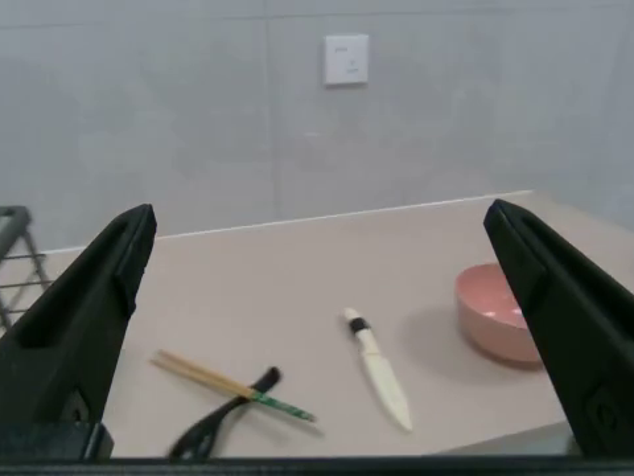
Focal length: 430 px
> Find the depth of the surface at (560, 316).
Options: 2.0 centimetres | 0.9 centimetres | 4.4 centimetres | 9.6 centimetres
9.6 centimetres
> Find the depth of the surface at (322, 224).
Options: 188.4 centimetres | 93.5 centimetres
93.5 centimetres
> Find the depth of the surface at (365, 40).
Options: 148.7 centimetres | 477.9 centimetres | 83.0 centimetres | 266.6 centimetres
83.0 centimetres
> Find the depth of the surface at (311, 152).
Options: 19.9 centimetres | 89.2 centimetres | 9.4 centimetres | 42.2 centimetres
89.2 centimetres
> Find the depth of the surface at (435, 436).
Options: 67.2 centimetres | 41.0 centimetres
41.0 centimetres
